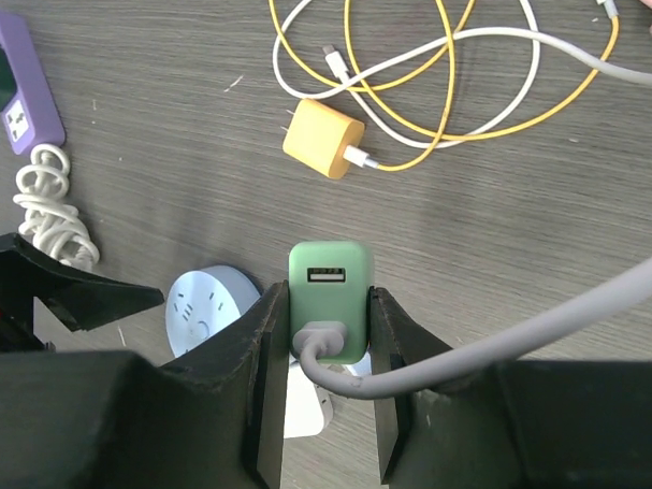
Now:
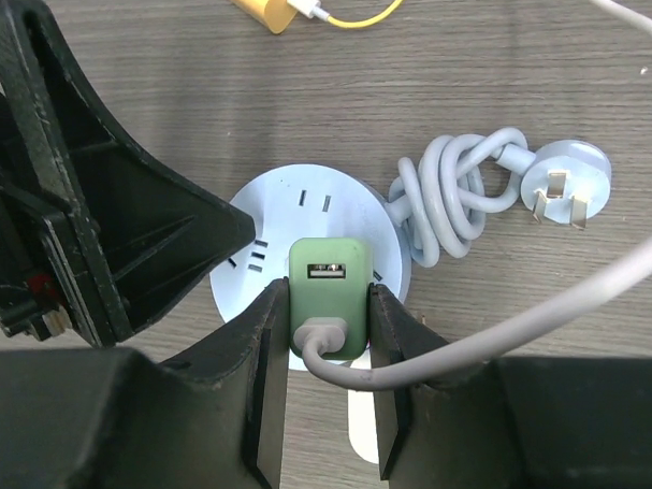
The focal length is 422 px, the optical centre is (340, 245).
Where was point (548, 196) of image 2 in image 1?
hidden
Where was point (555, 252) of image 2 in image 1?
hidden
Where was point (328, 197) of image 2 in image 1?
hidden
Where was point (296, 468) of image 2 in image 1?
[310, 482]
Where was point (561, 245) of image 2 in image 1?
hidden
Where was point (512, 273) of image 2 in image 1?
hidden
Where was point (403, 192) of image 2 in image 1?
hidden
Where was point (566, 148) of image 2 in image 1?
hidden
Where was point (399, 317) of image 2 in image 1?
on the gripper
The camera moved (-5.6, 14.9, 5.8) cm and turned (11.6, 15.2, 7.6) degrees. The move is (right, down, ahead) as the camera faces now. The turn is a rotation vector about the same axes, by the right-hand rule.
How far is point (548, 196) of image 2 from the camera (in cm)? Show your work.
Same point in image 1: hidden, so can't triangulate
Estimated depth: about 18.7 cm
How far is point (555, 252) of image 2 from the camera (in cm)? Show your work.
Same point in image 1: hidden, so can't triangulate
Estimated depth: about 20.9 cm
